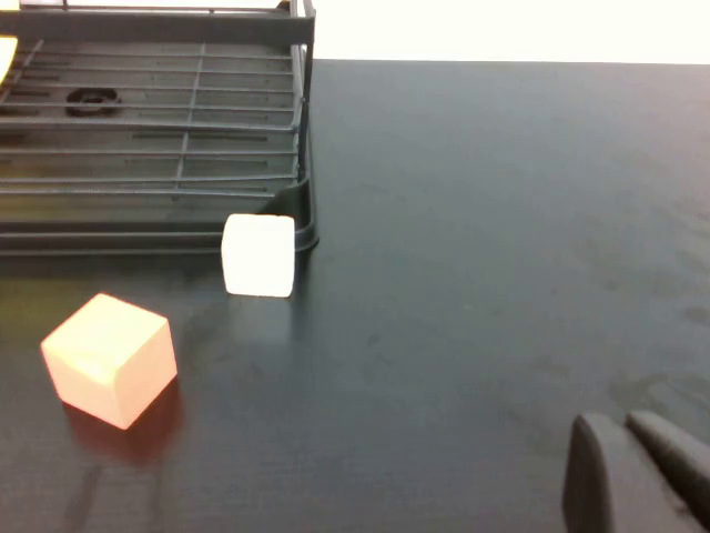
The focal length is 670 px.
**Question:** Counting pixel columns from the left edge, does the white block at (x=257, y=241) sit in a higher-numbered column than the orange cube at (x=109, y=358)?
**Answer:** yes

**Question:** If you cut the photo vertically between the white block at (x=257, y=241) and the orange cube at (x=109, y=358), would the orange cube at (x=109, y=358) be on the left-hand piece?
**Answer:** yes

